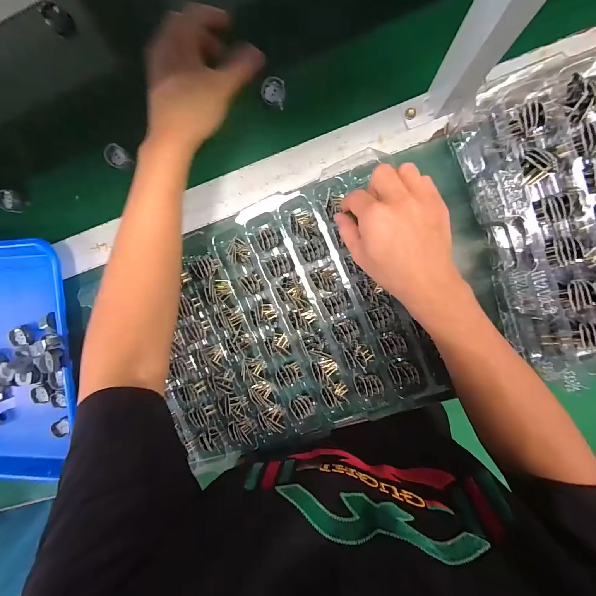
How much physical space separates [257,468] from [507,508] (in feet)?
0.709

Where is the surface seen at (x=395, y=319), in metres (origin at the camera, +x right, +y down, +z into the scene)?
(0.108, 0.024, 0.343)

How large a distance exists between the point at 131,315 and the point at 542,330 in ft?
1.311

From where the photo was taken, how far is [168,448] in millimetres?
280

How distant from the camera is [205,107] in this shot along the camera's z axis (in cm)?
30.9

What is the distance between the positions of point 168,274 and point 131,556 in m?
0.226

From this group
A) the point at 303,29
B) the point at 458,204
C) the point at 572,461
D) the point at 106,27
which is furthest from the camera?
the point at 106,27

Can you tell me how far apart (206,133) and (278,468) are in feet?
1.130

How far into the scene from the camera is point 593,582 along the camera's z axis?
19.2cm

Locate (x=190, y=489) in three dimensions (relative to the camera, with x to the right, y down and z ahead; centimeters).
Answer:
(-10.0, 17.9, 28.7)

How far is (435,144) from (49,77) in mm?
1026

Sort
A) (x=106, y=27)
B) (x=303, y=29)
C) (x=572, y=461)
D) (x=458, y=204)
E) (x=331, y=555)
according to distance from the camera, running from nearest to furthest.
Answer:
(x=331, y=555) → (x=572, y=461) → (x=458, y=204) → (x=303, y=29) → (x=106, y=27)

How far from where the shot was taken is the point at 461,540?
231mm

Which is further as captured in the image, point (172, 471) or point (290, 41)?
point (290, 41)

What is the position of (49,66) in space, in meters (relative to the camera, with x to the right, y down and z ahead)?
(-0.651, -0.607, 0.808)

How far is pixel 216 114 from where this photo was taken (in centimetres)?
31.4

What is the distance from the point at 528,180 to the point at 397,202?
0.453 feet

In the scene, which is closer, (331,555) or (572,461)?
(331,555)

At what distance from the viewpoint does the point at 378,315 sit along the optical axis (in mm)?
349

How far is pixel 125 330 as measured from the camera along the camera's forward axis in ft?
0.912

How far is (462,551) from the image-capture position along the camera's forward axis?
221 millimetres

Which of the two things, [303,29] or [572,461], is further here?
[303,29]

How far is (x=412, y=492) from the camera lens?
294mm
